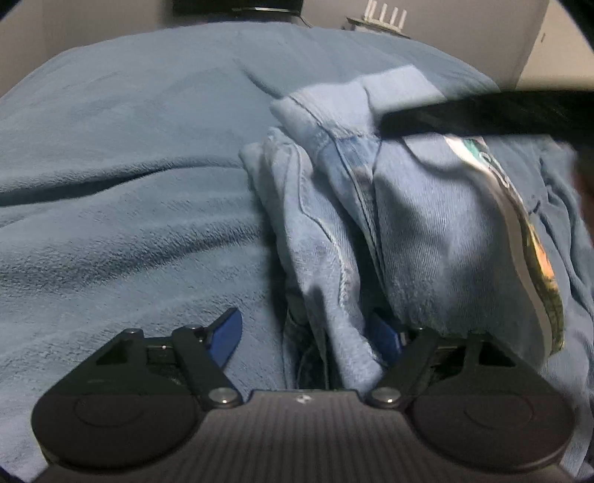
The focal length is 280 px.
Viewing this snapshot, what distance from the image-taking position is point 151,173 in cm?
20.3

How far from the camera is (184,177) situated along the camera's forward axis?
0.205 meters

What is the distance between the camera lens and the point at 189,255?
174 mm

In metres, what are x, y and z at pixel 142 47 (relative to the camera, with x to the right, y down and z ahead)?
(-0.397, -0.494, 0.459)

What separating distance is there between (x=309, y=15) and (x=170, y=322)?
1.961 metres

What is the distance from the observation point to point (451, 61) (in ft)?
2.626

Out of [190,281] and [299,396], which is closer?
[299,396]

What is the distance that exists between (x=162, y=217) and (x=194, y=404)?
151mm

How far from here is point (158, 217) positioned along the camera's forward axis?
173 mm

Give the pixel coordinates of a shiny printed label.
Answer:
[519,230]

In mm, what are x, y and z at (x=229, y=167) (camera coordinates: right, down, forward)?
(-65, -71, 228)

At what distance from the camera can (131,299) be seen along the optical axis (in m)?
0.147

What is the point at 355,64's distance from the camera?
54.2 centimetres

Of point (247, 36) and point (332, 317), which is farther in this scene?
point (247, 36)

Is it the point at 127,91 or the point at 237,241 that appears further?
the point at 127,91

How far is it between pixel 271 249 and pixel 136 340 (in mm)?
122

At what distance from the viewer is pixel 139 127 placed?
0.802ft

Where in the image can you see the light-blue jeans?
[408, 223]

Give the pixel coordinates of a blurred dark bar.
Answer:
[482, 115]

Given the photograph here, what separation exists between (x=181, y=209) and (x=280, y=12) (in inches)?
71.45
